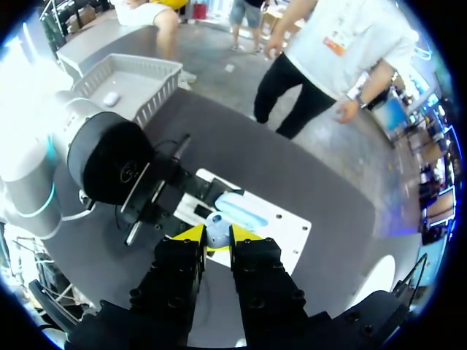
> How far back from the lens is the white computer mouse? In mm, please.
321mm
